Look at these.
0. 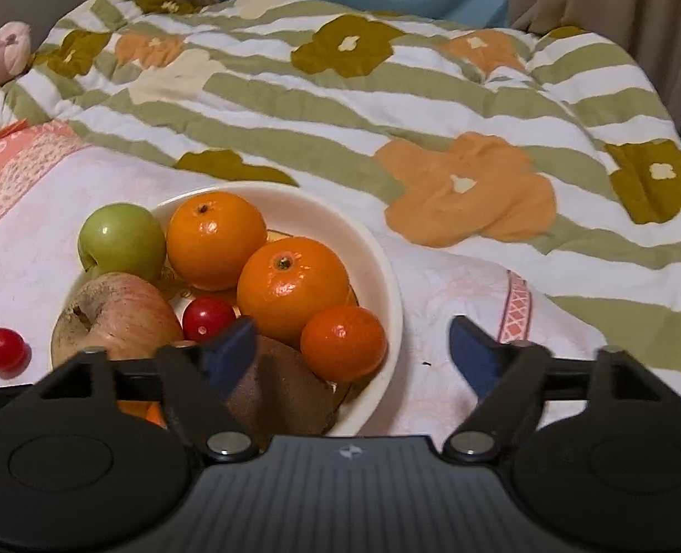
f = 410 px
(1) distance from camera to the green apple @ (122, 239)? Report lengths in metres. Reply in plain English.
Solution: The depth is 0.202 metres.
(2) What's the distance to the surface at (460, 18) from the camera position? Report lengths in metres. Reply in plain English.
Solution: Depth: 1.131 metres.
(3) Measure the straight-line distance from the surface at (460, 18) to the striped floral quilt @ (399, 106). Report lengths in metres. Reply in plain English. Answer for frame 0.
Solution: They're about 0.778 metres apart.
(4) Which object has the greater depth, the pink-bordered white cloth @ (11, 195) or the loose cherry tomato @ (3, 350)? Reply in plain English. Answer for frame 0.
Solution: The pink-bordered white cloth is further away.
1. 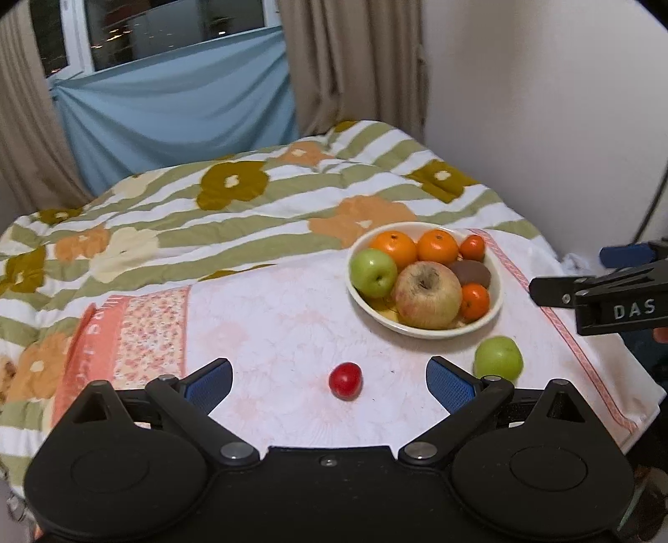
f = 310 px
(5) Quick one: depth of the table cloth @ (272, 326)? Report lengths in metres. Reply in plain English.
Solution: Somewhere near 0.357 metres.
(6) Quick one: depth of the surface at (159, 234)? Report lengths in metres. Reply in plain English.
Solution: Around 0.797 metres.
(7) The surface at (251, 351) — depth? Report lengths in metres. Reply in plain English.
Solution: About 0.334 metres from the camera.
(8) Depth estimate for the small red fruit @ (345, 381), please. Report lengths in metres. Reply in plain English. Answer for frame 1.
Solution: Around 0.280 metres.
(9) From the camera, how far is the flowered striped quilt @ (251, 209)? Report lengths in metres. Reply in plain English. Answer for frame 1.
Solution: Roughly 0.864 metres.
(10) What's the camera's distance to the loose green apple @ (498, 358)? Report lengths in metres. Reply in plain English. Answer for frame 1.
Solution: I'd say 0.259 metres.
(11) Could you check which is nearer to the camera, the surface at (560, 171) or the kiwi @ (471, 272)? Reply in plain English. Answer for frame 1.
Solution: The kiwi @ (471, 272) is nearer.
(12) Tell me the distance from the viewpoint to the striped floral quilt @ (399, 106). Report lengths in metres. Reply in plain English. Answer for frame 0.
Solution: Close to 0.669 metres.
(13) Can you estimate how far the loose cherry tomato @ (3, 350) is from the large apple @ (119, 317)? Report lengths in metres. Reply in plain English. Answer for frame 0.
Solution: The distance is about 0.139 metres.
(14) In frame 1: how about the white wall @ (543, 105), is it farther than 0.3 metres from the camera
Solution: yes
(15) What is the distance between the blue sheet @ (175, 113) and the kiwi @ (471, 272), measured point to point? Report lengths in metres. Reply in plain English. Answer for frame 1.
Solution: My estimate is 1.455 metres.
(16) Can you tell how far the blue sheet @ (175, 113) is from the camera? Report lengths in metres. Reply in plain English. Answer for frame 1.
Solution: I'd say 1.159 metres.
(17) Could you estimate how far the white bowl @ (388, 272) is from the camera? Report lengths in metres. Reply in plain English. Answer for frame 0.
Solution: Looks like 0.214 metres.
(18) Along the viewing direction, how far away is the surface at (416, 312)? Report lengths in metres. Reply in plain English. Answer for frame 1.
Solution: Roughly 0.299 metres.
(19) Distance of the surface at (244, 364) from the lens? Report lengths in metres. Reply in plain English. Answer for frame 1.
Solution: That's 0.323 metres.
